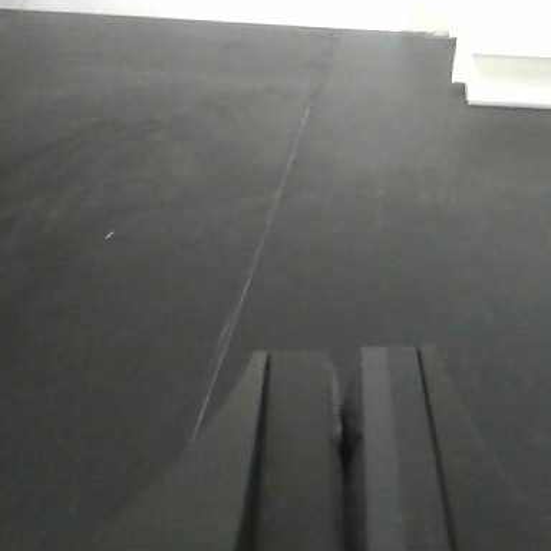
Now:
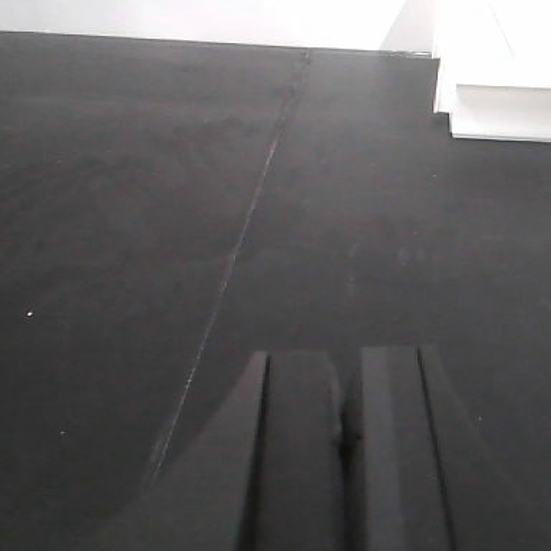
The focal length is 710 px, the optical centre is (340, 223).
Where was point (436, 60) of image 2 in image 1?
[453, 39]
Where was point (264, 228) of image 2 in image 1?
[302, 175]
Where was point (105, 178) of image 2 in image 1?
[161, 134]
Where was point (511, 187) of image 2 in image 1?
[520, 145]
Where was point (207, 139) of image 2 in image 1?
[248, 104]
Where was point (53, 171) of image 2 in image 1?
[116, 128]
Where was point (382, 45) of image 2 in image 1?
[404, 26]
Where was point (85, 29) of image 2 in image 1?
[133, 10]
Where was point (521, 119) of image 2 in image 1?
[531, 88]
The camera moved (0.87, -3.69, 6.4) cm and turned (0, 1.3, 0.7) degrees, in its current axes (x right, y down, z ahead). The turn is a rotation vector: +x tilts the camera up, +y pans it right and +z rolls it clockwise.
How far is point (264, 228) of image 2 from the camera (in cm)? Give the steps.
Match in image 1: (302, 175)
Lens distortion: small
Corrected for the turn = (302, 175) rotated by (0, -1.3, -0.7) degrees = (285, 175)
Parallax in y = 175 - 228 = -53 px
Pixels from centre = 175 - 223 = -48 px
Depth = (focal length * move down - pixels from centre * move ahead) / parallax = (710 * (-3.69) - (-48) * 6.4) / (-53) = (-2619.9 - (-307.2)) / (-53) = -2312.7 / (-53) = 43.6 cm
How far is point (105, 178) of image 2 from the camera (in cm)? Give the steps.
Match in image 1: (161, 134)
Lens distortion: small
Corrected for the turn = (161, 134) rotated by (0, -1.3, -0.7) degrees = (143, 136)
Parallax in y = 136 - 178 = -42 px
Pixels from centre = 136 - 223 = -87 px
Depth = (focal length * move down - pixels from centre * move ahead) / parallax = (710 * (-3.69) - (-87) * 6.4) / (-42) = (-2619.9 - (-556.8)) / (-42) = -2063.1 / (-42) = 49.1 cm
